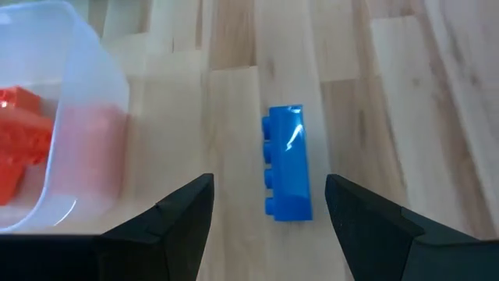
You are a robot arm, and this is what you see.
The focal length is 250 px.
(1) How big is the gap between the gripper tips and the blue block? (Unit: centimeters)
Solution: 3.1 cm
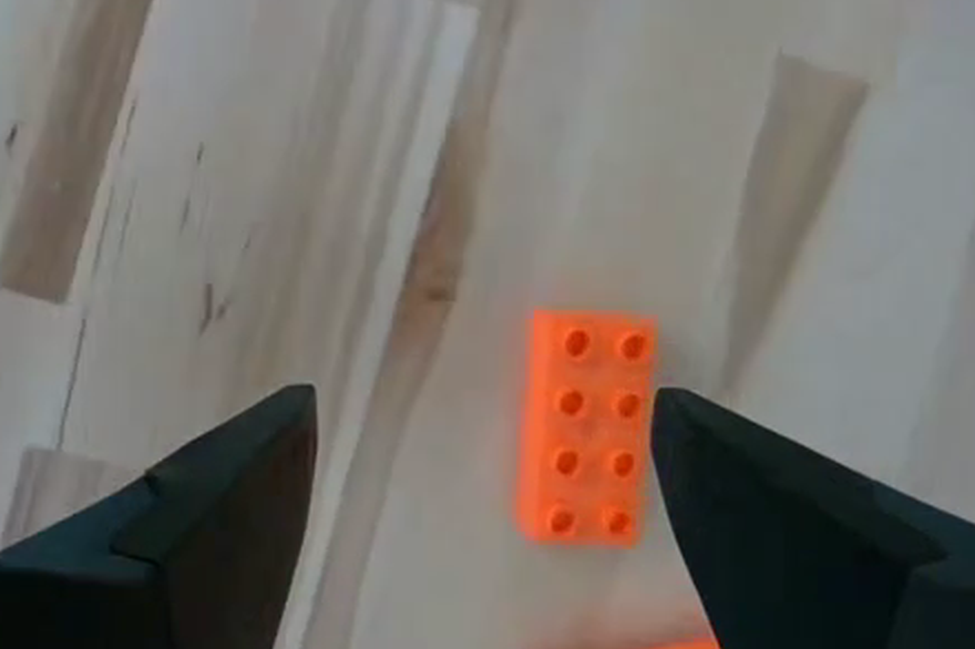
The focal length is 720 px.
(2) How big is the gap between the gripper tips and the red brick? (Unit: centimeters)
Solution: 9.6 cm
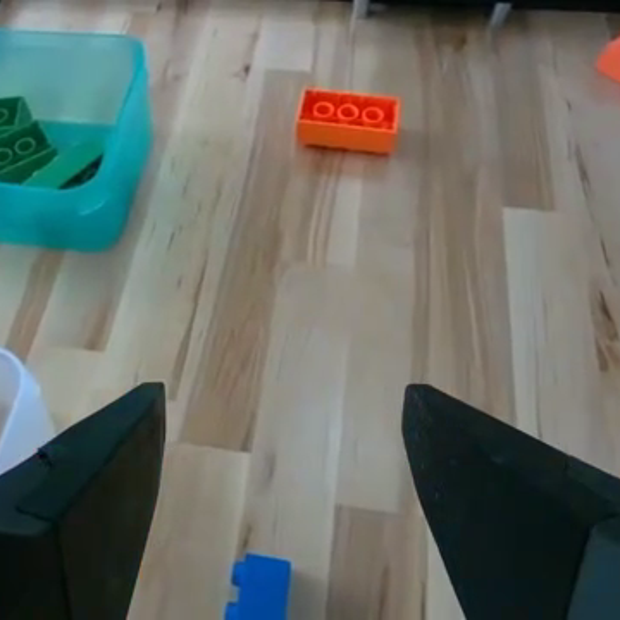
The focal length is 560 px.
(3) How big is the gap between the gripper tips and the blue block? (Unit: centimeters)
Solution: 14.9 cm
